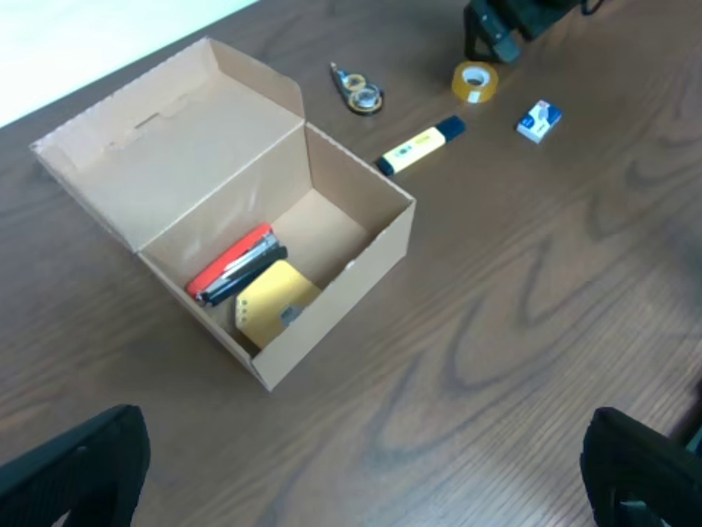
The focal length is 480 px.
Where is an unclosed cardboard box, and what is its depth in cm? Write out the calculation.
Pixel: (193, 160)
Opposite edges: (150, 268), (303, 113)
Apparent size = √((303 - 150)² + (268 - 113)²) = 218 px
Actual size ≈ 19.7 cm
Distance from the camera = focal length · actual size / apparent size = 480 · 19.7 / 218 = 43.4 cm
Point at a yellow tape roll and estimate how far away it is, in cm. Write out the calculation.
Pixel: (477, 75)
Opposite edges: (452, 82), (497, 82)
Apparent size = 497 - 452 = 45 px
Actual size ≈ 5.6 cm
Distance from the camera = focal length · actual size / apparent size = 480 · 5.6 / 45 = 59.7 cm
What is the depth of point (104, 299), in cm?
46.6
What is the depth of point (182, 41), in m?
0.64
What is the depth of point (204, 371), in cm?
43.5
